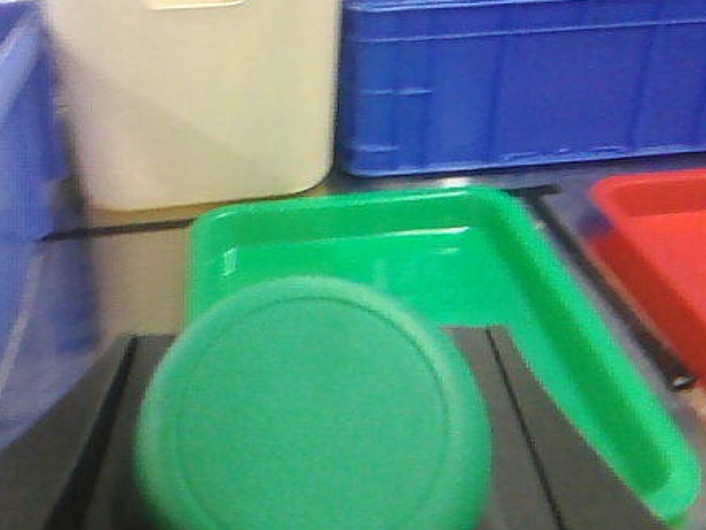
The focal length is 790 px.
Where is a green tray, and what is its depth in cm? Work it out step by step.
Location: (459, 252)
Edges: (225, 207), (647, 384)
Size in pixels = √((647 - 225)² + (384 - 207)²) = 458 px
True size ≈ 32.8 cm
Depth = focal length × true size / size in pixels = 790 × 32.8 / 458 = 56.6 cm
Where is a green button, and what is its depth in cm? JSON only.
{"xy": [315, 450], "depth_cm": 7.8}
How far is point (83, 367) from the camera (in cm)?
51.4
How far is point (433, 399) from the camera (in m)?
0.081
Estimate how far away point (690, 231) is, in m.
0.640
